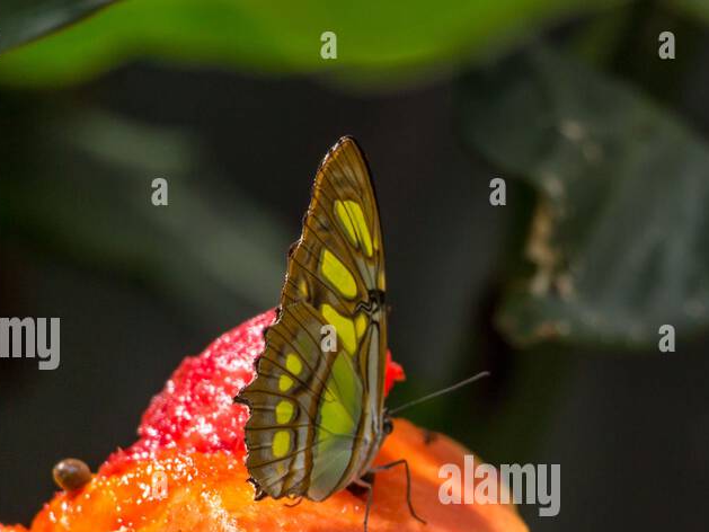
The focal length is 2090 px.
> Determine the length of the green and brown butterfly @ [327, 349].
a: 5.3 cm
b: 10.8 cm
a
